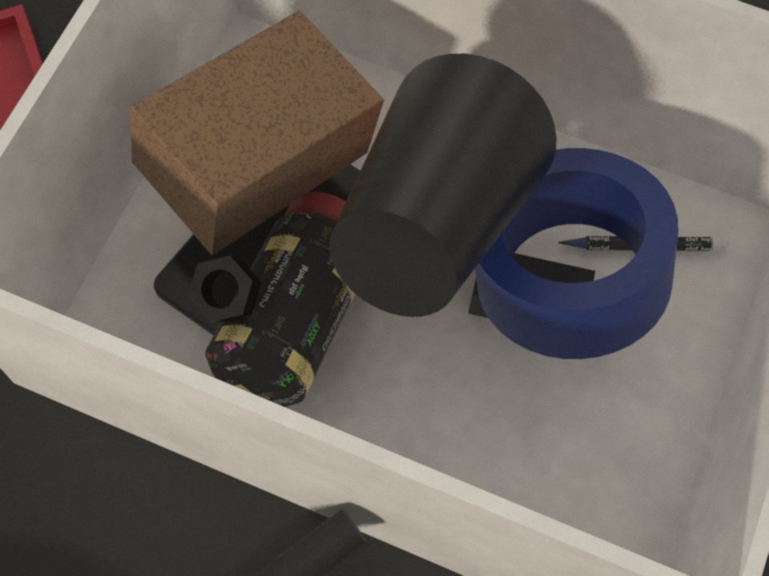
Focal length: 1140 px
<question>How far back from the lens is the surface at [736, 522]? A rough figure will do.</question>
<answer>I'd say 525 mm.</answer>
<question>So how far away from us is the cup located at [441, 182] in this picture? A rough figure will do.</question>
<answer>It's about 514 mm away.</answer>
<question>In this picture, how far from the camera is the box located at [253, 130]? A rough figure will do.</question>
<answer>613 mm or so.</answer>
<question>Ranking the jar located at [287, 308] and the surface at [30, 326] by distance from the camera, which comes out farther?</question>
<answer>The jar located at [287, 308] sits farther back.</answer>
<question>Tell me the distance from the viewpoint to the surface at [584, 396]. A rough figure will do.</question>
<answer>The surface at [584, 396] sits about 683 mm away.</answer>
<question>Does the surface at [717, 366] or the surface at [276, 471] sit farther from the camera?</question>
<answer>The farther one is the surface at [717, 366].</answer>
